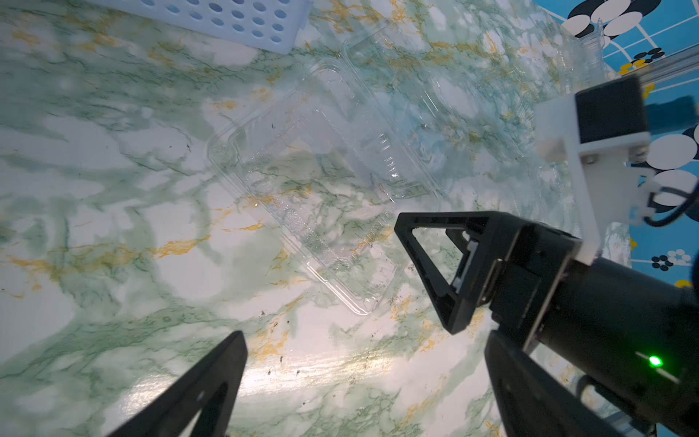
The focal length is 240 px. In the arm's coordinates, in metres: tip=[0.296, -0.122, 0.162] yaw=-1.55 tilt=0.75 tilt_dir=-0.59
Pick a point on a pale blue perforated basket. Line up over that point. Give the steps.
Pale blue perforated basket: at (258, 23)
Where the gripper would land: (285, 282)
Error right in the picture ≈ -0.036 m
Error up in the picture ≈ 0.201 m
Picture right, in the arm's axes = (cos(yaw), sin(yaw)) = (cos(-1.55), sin(-1.55)) = (0.021, -1.000)
Picture up, in the arm's axes = (-sin(yaw), cos(yaw)) = (1.000, 0.021)
Move = error right × picture right + error up × picture up = -0.036 × (0.021, -1.000) + 0.201 × (1.000, 0.021) = (0.200, 0.040) m
Goal = tip + move = (0.296, -0.122) + (0.200, 0.040) = (0.496, -0.082) m
Distance to move = √(0.200² + 0.040²) = 0.204 m
Already lined up (within 0.02 m)? 0.204 ≥ 0.02, so no
